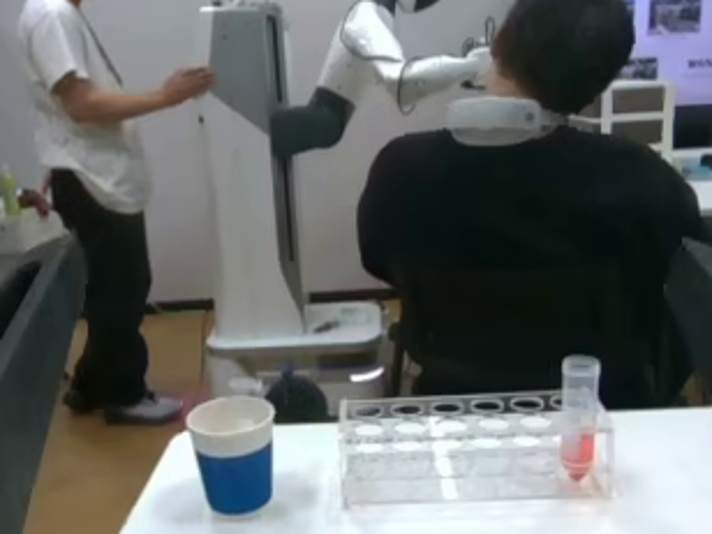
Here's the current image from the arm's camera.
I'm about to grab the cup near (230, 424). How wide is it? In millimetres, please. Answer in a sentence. The true width of the cup near (230, 424) is 63 mm.
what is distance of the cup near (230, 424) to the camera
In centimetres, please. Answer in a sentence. Seen from the camera, the cup near (230, 424) lies at a depth of 68.6 cm.
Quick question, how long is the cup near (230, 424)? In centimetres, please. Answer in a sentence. In the real world, the longest dimension of the cup near (230, 424) is about 10.3 cm.
